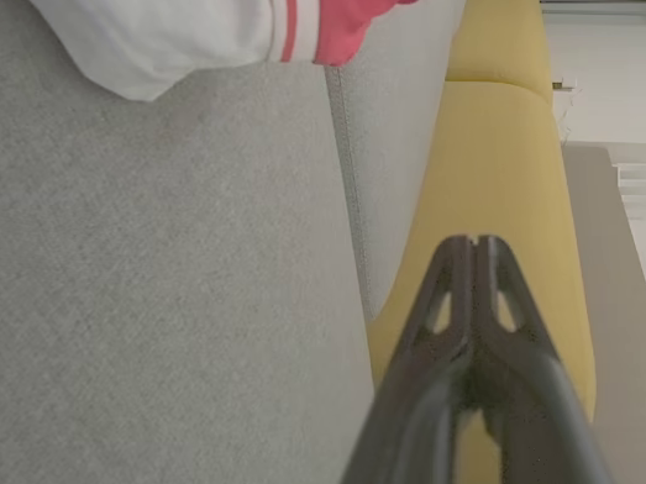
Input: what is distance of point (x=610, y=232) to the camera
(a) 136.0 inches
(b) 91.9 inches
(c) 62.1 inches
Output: c
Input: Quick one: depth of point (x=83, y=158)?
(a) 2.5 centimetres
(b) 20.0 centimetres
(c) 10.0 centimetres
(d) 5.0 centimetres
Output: b
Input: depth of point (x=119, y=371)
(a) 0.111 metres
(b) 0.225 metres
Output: b
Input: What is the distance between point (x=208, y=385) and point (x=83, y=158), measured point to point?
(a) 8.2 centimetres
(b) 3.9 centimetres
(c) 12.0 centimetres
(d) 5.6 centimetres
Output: c
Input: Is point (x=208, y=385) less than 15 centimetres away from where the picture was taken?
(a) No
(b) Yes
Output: a
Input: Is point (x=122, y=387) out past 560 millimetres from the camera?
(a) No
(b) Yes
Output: a
